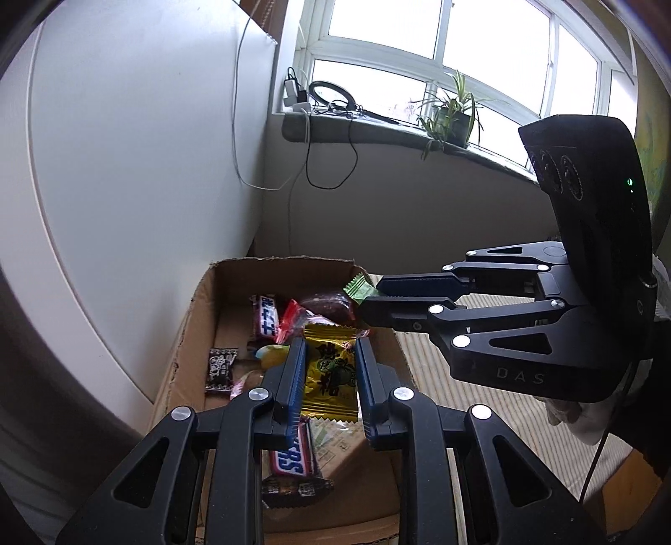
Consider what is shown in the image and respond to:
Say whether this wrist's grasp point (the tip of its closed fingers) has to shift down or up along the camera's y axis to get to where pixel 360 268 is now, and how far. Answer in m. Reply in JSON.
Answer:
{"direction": "up", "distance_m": 0.045}

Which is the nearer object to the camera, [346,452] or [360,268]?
[346,452]

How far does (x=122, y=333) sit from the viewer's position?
15.2cm

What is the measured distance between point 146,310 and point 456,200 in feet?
2.60

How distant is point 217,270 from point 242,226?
0.984 ft

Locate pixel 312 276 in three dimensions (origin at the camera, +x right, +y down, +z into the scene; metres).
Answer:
(-0.019, -0.003, 0.287)

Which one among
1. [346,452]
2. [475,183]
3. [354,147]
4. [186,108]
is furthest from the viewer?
[475,183]

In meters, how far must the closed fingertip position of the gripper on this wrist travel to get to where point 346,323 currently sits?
0.12

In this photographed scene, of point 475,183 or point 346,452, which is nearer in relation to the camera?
point 346,452

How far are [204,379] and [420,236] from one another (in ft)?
2.38

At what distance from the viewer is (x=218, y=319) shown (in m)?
0.26

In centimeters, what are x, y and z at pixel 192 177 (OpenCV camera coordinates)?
(-16.1, -11.8, 25.4)

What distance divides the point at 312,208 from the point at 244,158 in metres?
0.29

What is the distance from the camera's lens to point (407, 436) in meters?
0.06

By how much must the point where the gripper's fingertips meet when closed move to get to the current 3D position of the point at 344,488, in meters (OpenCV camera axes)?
(0.011, 0.124, 0.017)

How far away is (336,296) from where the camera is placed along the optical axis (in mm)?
265

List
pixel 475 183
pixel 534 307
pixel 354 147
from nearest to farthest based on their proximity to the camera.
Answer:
1. pixel 534 307
2. pixel 354 147
3. pixel 475 183

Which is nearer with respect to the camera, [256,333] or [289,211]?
[256,333]

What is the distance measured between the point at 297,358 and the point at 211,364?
15.5cm

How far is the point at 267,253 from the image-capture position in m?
0.79

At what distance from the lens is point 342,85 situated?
1.09 metres

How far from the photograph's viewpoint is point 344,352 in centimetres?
11.4

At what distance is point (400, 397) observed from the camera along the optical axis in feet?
0.24

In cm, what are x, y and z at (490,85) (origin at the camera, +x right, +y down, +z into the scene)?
(99.0, -119.0, 101.4)

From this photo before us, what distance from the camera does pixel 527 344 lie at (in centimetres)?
7.7

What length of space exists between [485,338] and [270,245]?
0.74m

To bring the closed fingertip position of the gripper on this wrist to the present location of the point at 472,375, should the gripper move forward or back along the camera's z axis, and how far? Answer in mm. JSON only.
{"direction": "back", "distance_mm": 49}
